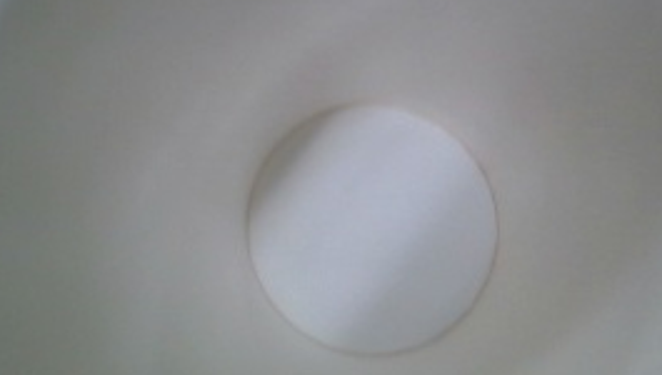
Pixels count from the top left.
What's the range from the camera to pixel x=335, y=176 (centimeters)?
10.7 centimeters
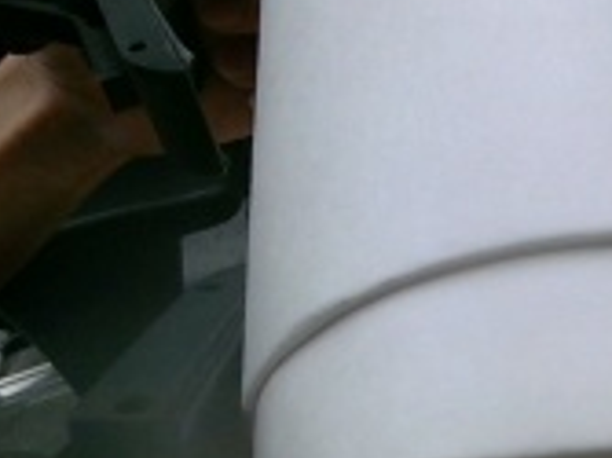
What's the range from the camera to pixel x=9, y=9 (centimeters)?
17.5 centimeters
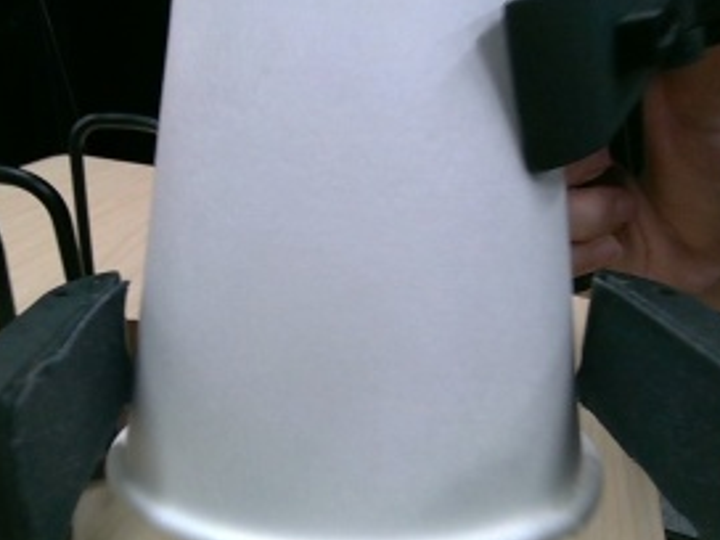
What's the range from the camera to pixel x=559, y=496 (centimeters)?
7.9 centimeters
